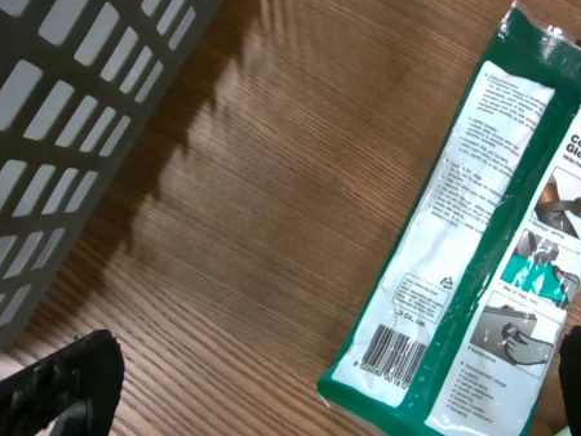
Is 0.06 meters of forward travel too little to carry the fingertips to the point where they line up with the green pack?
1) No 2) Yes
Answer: 2)
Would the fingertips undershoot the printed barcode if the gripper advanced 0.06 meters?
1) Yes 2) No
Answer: 1)
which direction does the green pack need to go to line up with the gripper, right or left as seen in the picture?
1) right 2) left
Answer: 2)
